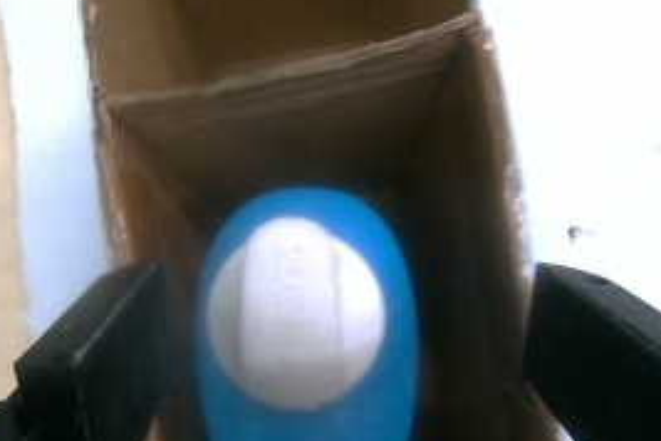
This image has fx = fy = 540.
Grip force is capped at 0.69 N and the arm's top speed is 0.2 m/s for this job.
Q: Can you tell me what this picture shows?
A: A blue bottle-like item with a white round top stands inside an open cardboard box with compartments, with dark gripper fingers on either side.
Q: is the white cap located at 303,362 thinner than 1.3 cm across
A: No.
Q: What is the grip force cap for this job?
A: 0.69 N
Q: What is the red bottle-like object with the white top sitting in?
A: It's blue, and it's in a cardboard box.
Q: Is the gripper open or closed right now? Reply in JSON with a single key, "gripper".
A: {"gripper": "open"}
